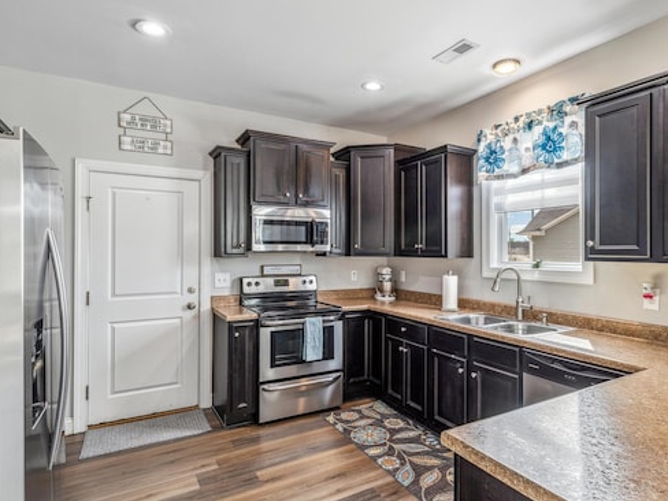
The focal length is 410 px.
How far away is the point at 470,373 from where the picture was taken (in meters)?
2.72

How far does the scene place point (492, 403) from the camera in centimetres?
255

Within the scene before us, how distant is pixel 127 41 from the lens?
2787 mm

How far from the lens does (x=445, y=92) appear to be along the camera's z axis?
3392mm

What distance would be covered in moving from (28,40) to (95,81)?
0.63 metres

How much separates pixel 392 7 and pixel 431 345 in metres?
2.30

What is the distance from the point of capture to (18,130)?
1444 millimetres

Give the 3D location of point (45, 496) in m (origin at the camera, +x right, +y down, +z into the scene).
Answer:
(-1.08, 0.93, 1.68)

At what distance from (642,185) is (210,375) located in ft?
11.8

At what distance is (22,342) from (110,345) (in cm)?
233

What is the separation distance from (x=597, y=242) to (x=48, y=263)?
261 centimetres

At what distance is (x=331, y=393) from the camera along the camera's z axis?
3.58m

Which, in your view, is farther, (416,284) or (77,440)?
(416,284)

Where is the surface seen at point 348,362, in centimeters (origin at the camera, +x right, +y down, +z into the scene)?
(15, 102, 377)

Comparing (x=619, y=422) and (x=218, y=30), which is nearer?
(x=619, y=422)

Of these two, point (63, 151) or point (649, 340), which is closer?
point (649, 340)

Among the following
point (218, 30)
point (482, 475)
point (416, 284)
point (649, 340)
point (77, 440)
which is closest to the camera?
point (482, 475)

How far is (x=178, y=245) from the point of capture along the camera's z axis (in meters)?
3.77

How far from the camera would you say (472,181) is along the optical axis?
3.51 meters

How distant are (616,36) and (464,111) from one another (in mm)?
1372

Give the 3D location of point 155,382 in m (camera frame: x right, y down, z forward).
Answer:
(-1.50, 1.13, 3.68)

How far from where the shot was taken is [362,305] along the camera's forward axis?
3887 millimetres

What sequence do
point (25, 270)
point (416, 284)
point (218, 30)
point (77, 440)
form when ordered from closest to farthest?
point (25, 270), point (218, 30), point (77, 440), point (416, 284)
